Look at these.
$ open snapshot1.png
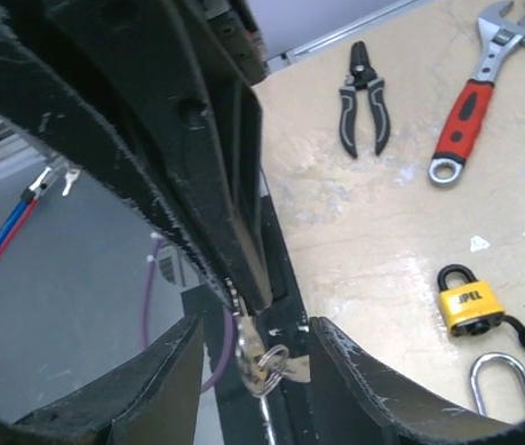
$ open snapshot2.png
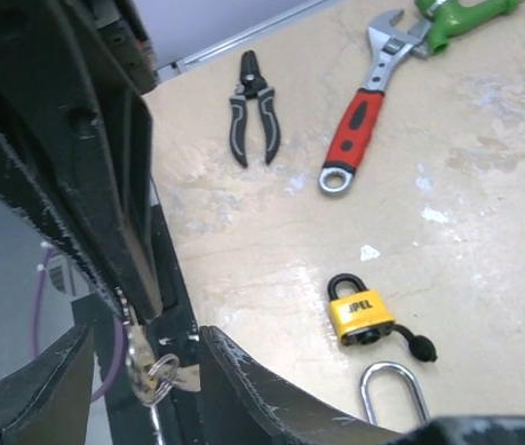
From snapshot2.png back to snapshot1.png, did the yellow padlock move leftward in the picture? no
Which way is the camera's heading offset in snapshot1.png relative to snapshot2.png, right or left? left
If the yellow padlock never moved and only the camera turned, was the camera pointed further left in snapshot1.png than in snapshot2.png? yes
